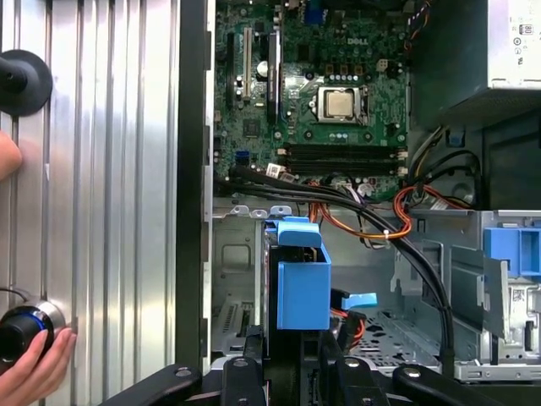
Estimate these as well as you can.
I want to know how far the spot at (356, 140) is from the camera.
41.9 cm

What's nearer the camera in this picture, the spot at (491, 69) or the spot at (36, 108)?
the spot at (491, 69)

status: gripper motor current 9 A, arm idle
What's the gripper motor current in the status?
The gripper motor current is 9 A.

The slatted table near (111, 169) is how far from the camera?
42.5 cm

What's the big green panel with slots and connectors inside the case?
a computer motherboard

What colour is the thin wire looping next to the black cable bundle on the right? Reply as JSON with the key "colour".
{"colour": "orange"}

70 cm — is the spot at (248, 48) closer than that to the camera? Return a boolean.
true

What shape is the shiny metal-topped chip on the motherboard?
roughly square

